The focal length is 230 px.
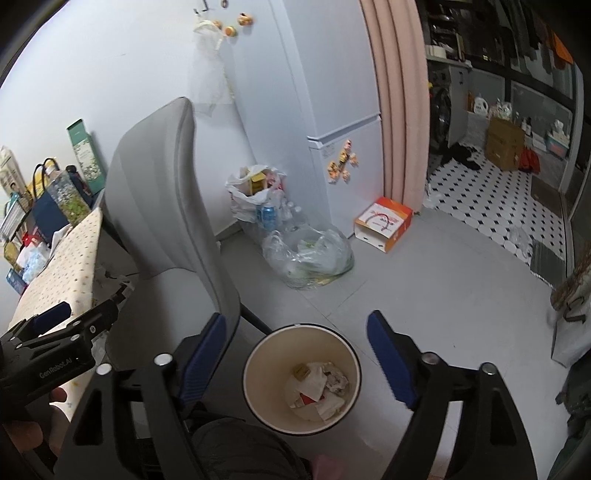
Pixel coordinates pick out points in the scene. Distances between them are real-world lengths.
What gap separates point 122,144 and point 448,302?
134.3cm

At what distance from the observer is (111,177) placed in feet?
1.628

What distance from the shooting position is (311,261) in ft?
3.003

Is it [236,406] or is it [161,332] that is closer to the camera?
[161,332]

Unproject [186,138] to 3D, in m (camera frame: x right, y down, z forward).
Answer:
(-0.193, -0.204, 0.332)

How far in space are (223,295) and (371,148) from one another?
0.916 m

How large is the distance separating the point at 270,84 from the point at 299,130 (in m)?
0.224

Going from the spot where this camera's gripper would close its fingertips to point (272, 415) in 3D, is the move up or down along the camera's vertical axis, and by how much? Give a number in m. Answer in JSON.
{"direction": "down", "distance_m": 0.325}

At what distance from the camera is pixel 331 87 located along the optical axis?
0.651 meters

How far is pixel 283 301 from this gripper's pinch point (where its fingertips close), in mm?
905

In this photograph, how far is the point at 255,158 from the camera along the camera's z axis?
1171 mm

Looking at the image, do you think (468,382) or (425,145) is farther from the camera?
(425,145)

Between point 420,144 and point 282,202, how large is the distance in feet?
2.387

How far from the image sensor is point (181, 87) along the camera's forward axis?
760 millimetres

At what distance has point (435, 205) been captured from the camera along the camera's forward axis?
1.212 meters

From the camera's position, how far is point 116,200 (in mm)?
520

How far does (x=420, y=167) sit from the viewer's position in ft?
3.072

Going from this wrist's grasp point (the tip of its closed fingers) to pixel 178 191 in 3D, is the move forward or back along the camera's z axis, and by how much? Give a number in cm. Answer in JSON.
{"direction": "forward", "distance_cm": 20.3}

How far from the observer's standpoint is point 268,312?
99.3 centimetres

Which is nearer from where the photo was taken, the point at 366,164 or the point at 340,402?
the point at 340,402

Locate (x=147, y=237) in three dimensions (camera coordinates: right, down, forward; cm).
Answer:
(-46.0, -4.9, 59.9)

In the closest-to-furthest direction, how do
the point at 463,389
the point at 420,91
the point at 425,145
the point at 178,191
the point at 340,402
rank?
the point at 463,389
the point at 178,191
the point at 340,402
the point at 420,91
the point at 425,145

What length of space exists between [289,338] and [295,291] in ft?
1.756

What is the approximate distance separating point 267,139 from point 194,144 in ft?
2.286

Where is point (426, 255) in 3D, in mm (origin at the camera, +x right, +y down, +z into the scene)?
(652, 13, 995)

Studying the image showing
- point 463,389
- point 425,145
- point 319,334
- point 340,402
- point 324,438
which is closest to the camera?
point 463,389

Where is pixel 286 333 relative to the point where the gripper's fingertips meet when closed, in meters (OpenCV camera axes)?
(-0.020, 0.143, 0.357)
